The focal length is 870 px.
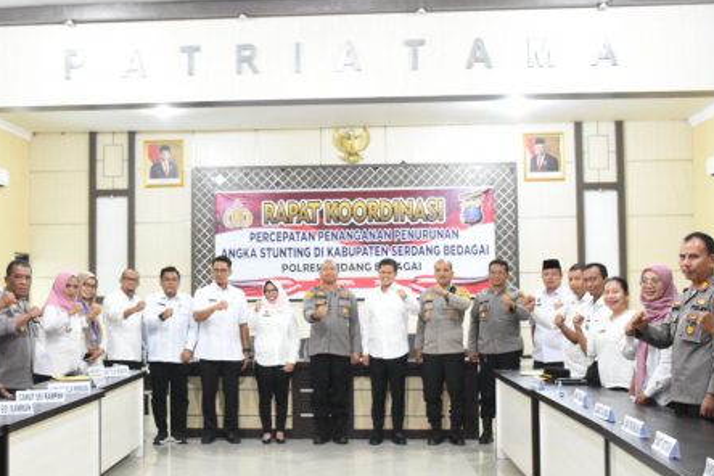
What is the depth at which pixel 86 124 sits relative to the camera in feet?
29.5

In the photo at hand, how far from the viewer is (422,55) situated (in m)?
5.21

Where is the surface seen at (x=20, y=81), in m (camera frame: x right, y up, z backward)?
(-2.07, 0.96, -5.15)

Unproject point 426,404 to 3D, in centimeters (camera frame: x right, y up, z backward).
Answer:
(56, -135, -719)

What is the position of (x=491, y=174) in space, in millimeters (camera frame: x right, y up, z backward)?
(1369, 658, -9143)

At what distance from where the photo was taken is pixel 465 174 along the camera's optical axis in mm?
9132

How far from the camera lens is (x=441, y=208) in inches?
357

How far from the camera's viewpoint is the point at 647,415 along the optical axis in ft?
13.0

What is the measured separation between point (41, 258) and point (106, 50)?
4.86 meters

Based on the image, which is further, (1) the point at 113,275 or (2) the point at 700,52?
(1) the point at 113,275

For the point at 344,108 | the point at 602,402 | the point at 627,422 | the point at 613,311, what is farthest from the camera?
the point at 344,108

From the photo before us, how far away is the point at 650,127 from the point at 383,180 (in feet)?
9.28

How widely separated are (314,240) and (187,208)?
1.45 metres

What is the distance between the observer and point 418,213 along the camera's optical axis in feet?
29.8

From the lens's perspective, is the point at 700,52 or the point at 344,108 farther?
the point at 344,108

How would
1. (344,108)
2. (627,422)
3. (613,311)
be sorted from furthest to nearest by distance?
(344,108) > (613,311) > (627,422)

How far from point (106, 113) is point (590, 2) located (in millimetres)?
4928

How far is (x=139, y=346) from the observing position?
717cm

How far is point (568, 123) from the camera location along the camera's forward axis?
9306 millimetres

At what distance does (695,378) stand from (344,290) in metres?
3.61

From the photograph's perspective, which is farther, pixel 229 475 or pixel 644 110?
pixel 644 110

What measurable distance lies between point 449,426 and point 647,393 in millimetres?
3294

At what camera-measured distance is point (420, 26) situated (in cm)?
523
